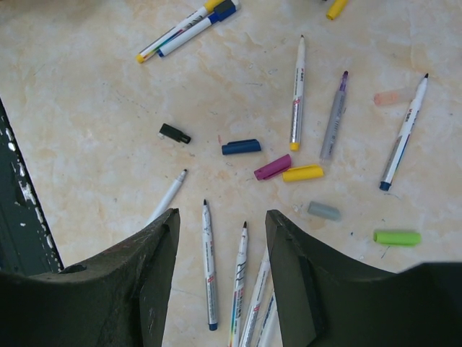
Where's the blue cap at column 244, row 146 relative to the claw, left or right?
In the photo, the blue cap at column 244, row 146 is found to the right of the gripper.
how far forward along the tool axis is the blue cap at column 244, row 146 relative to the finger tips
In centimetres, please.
In the gripper's forward direction, the gap from the tips to the blue cap at column 244, row 146 measures 13.9 centimetres.
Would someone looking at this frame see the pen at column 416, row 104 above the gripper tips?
Yep.
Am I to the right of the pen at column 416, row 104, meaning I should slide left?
nope
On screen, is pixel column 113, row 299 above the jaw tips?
Nope.
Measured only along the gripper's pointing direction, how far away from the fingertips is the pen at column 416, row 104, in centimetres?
The axial distance from the jaws to the pen at column 416, row 104 is 16.5 centimetres.
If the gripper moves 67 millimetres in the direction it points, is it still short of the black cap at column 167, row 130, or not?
yep
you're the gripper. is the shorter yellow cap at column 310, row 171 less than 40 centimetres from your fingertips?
yep
